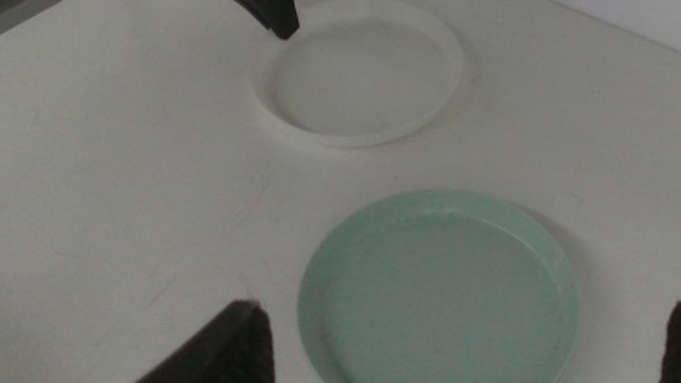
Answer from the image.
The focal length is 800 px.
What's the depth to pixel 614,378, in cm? In this image, the depth of pixel 614,378 is roughly 48.7 centimetres.
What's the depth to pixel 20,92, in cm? In this image, the depth of pixel 20,92 is roughly 73.3 centimetres.
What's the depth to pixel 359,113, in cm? In this image, the depth of pixel 359,113 is roughly 66.3 centimetres.
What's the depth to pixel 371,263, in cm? In this image, the depth of pixel 371,263 is roughly 56.4 centimetres.
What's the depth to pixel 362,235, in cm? In this image, the depth of pixel 362,235 is roughly 57.9 centimetres.
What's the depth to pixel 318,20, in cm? In this image, the depth of pixel 318,20 is roughly 74.8 centimetres.
